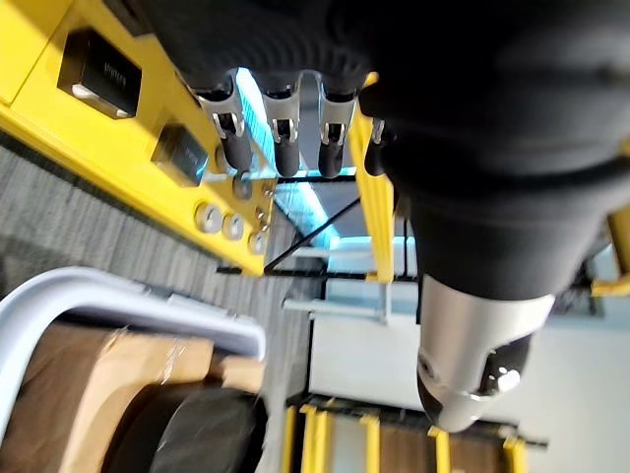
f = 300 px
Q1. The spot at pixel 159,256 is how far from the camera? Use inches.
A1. around 34.4 inches

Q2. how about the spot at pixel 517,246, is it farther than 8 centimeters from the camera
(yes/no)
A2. no

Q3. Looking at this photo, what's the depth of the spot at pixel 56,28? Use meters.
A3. around 0.419 meters

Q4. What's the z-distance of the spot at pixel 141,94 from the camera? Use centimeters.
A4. around 56.2 centimeters

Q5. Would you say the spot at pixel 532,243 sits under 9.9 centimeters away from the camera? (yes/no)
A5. yes

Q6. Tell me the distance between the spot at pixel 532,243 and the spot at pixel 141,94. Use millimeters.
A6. around 692 millimeters

